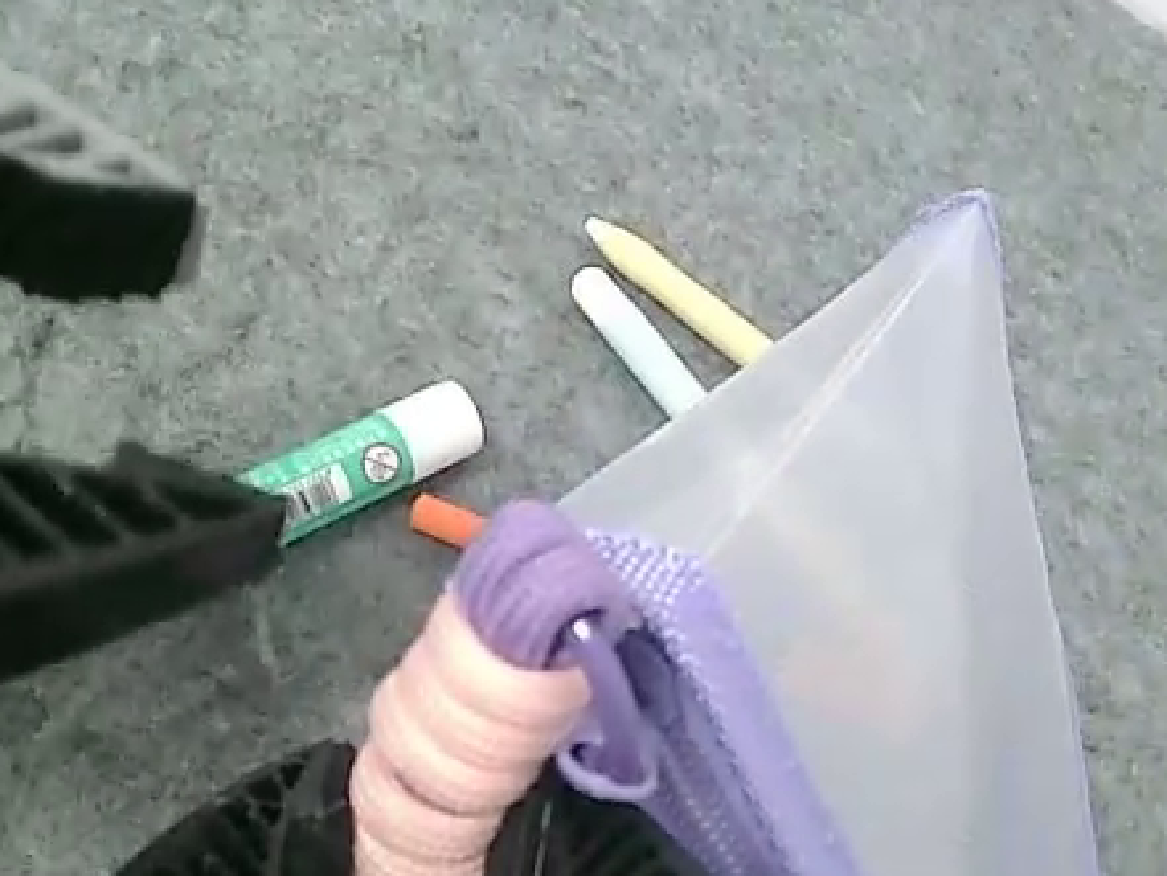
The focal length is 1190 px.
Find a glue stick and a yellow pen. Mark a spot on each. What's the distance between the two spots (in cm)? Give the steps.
Glue stick: pixel (408, 440), depth ≈ 29.1 cm
Yellow pen: pixel (715, 321), depth ≈ 34.0 cm
Gap in the image plane ≈ 9.2 cm
Depth gap = 34.0 − 29.1 = 4.9 cm
Total distance = √(gap in the image plane² + depth gap²) = √(9.2² + 4.9²) = 10.4 cm
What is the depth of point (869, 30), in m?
0.40
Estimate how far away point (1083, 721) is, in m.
0.33
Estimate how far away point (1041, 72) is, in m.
0.41
